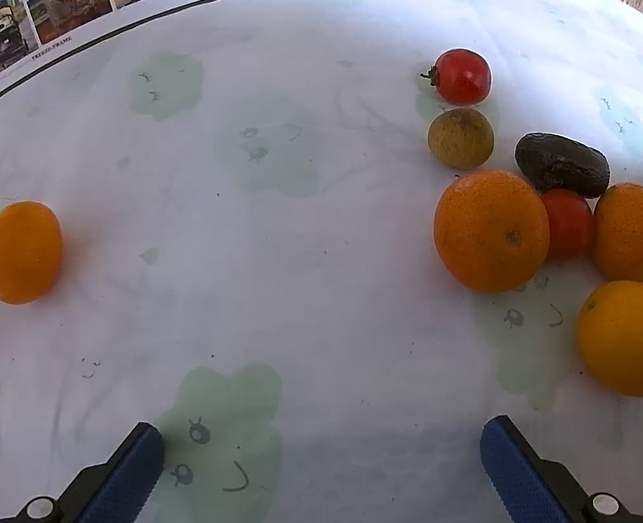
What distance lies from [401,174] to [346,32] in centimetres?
12.1

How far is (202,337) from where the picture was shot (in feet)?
0.393

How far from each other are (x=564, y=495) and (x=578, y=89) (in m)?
0.236

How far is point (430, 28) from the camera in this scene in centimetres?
21.3

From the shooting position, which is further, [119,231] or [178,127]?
[178,127]

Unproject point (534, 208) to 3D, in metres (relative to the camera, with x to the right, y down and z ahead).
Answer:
(0.064, -0.018, 0.106)

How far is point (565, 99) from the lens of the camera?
18.3 centimetres

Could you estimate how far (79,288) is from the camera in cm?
13.0

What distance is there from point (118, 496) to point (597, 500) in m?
0.109

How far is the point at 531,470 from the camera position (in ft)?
0.235

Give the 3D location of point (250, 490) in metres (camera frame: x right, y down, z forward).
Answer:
(-0.021, 0.065, 0.097)

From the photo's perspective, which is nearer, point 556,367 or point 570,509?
point 570,509

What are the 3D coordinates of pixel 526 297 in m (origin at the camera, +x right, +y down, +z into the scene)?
(0.073, 0.011, 0.125)

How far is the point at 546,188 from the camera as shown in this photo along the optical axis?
0.131 m

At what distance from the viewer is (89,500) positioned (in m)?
0.061

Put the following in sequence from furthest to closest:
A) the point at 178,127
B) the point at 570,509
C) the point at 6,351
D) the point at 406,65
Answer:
the point at 406,65 > the point at 178,127 > the point at 6,351 > the point at 570,509

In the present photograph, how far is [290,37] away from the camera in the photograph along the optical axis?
0.205 metres

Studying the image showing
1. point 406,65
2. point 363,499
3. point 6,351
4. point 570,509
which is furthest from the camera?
point 406,65

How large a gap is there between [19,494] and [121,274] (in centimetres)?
9.5

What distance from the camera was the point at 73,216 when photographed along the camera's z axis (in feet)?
0.482

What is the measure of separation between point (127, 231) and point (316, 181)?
0.252ft

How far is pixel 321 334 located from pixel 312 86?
0.125m

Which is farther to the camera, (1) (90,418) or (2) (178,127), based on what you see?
(2) (178,127)
